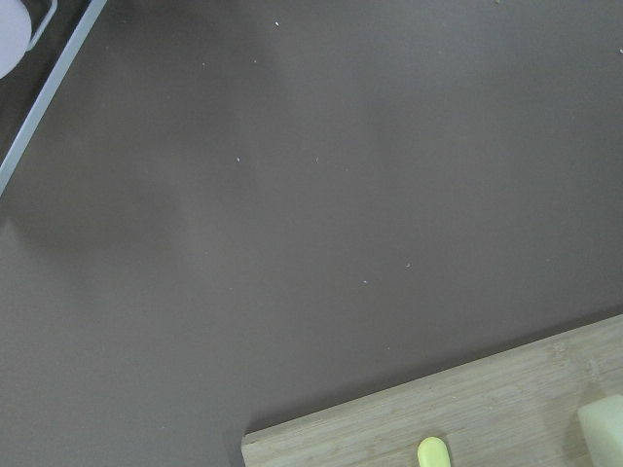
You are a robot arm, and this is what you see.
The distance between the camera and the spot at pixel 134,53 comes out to 0.340 metres.
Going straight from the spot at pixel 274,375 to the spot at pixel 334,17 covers 0.279 metres.
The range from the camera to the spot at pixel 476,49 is 0.365 metres.
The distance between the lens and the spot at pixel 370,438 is 0.325 metres.
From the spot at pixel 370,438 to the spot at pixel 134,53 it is 0.332 metres.
